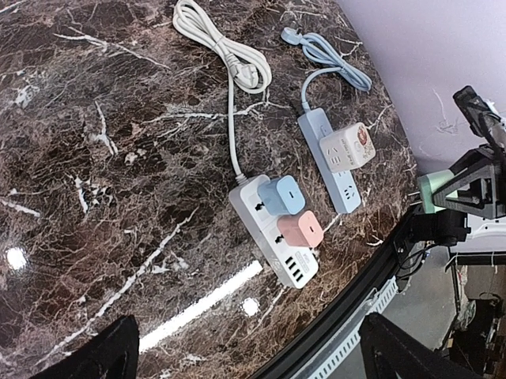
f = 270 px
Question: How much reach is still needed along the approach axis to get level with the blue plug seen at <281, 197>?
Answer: The blue plug seen at <281, 197> lies ahead of the gripper tips, along the gripper axis, by 0.203 metres.

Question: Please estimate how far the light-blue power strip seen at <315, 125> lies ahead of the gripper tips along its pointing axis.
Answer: Looking down the gripper's axis, the fingertips are behind the light-blue power strip seen at <315, 125> by 0.340 metres.

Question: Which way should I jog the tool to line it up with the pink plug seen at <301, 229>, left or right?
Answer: To line up with the pink plug seen at <301, 229>, the gripper must shift right.

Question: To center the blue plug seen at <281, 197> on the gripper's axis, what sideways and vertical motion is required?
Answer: In the gripper's frame, pointing the fingers straight at the blue plug seen at <281, 197> calls for a shift of 0.035 metres to the right and 0.039 metres down.

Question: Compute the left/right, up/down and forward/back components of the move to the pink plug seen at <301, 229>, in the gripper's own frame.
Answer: In the gripper frame, the offset from the fingertips to the pink plug seen at <301, 229> is 0.059 metres to the right, 0.075 metres down and 0.195 metres forward.

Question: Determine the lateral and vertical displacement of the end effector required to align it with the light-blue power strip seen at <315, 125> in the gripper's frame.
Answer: Relative to where the gripper currently aims, the light-blue power strip seen at <315, 125> lies 0.100 metres to the right and 0.016 metres up.

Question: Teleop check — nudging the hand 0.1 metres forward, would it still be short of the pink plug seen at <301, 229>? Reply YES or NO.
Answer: YES

